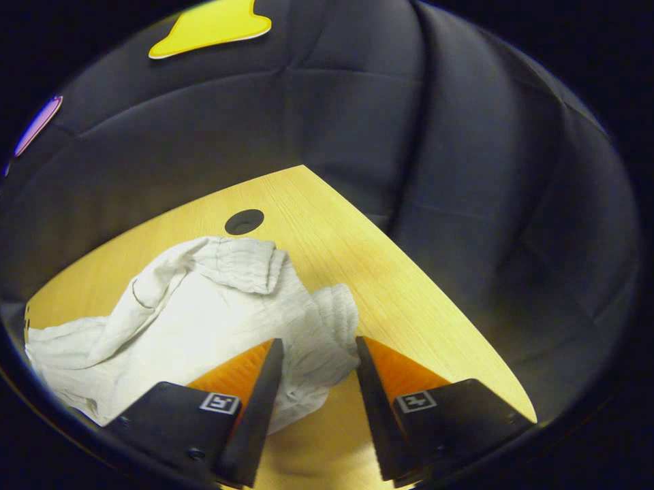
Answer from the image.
Q1. From where the camera is, is the point at (318, 262) the more distant one compared to the point at (377, 218)? Reply YES or NO.
A1. NO.

Q2. Order the point at (175, 350) and the point at (367, 171) by distance to the camera: which is closest?
A2. point at (175, 350)

Q3. Kindly provide the distance between the point at (226, 292) and the point at (367, 171). [centimeters] A rough figure will do.
A3. 36

Q4. Say the depth of the point at (281, 109). [centimeters] A rough figure will do.
A4. 28

Q5. Can you tell if the point at (201, 336) is more than 30 cm away from the camera? Reply YES or NO.
A5. NO.

Q6. Report the point-to-point distance between the point at (377, 218) and the point at (318, 262). [centimeters] A rough figure will do.
A6. 29

Q7. What's the camera depth reading for the point at (226, 292), in centimeters? A rough figure will do.
A7. 16

Q8. What distance is there between the point at (175, 350) and the point at (281, 109), in centimeters? A rough figure will do.
A8. 38

